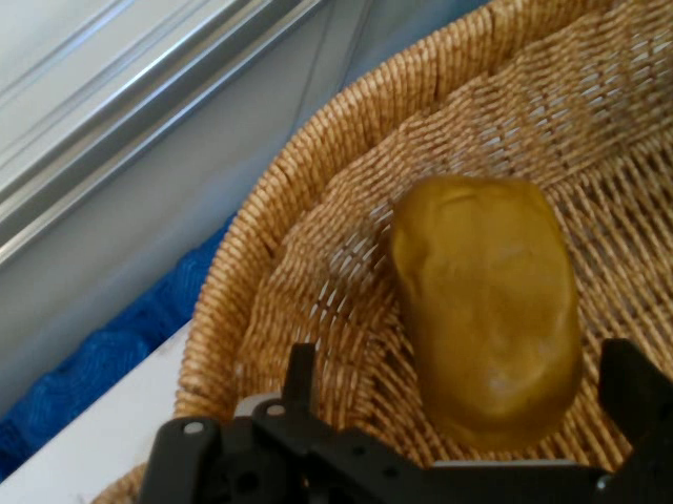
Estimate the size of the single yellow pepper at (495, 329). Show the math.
Real size ~ 8.3 cm
Edge pixels: (465, 176), (519, 449)
Size in the image = sqrt((519 - 465)**2 + (449 - 176)**2) = 278 px
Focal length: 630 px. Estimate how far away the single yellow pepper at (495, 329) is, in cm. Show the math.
Distance from the camera = focal length * real size / size in the image = 630 * 8.3 / 278 = 18.8 cm
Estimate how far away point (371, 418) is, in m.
0.232
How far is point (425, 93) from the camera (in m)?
0.199
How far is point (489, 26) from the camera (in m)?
0.189
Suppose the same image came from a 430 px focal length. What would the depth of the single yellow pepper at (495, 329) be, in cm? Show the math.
Distance from the camera = focal length * real size / size in the image = 430 * 8.3 / 278 = 12.8 cm
